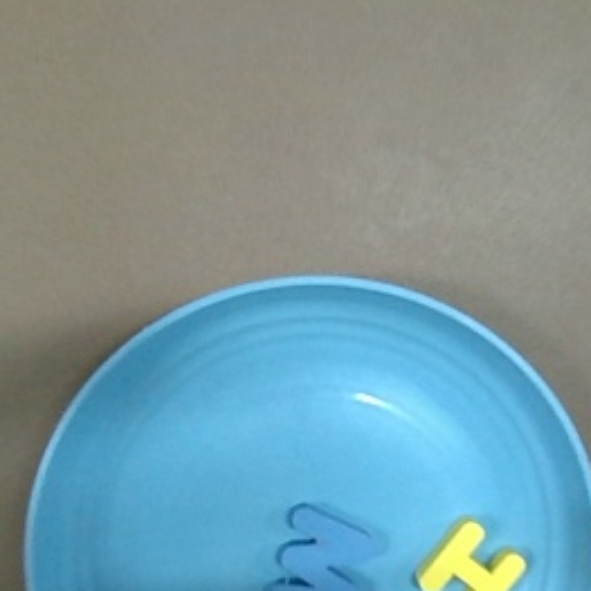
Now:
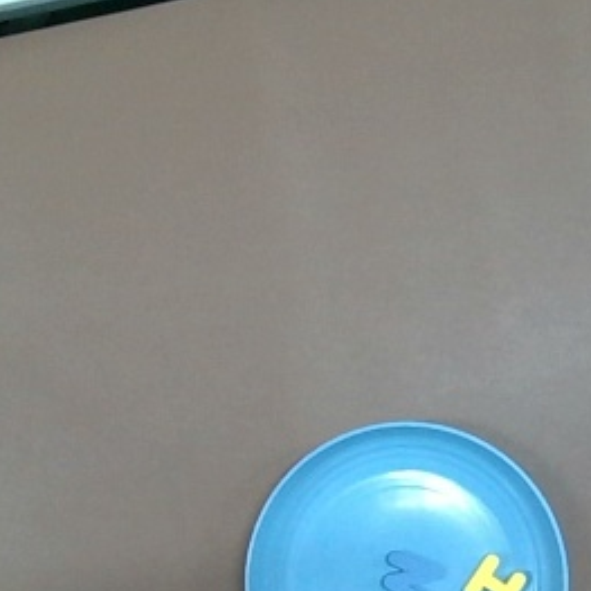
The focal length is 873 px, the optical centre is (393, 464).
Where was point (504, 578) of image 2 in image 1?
[488, 562]
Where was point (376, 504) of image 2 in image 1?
[272, 417]
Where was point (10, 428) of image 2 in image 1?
out of view
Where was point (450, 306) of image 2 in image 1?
[426, 59]
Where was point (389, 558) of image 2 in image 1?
[293, 517]
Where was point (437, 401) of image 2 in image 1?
[390, 239]
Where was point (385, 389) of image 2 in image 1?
[297, 211]
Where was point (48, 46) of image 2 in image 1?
out of view
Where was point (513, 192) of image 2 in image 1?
out of view
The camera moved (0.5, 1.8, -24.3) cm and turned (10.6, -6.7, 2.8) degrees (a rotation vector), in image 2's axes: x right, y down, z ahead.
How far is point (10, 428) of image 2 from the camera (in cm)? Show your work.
Match in image 1: out of view, so can't triangulate
Depth: about 56.5 cm
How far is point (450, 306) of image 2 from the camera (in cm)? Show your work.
Match in image 1: (426, 59)
Lens distortion: small
With the camera's turn undone = (426, 59) rotated by (-10.6, 6.7, -2.8) degrees = (509, 235)
Parallax in y = 235 - 306 = -71 px
Pixels from centre = 235 - 464 = -229 px
Depth = (focal length * move down - pixels from centre * move ahead) / parallax = (873 * 1.8 - (-229) * (-24.3)) / (-71) = (1571.4 - 5564.7) / (-71) = -3993.3 / (-71) = 56.2 cm
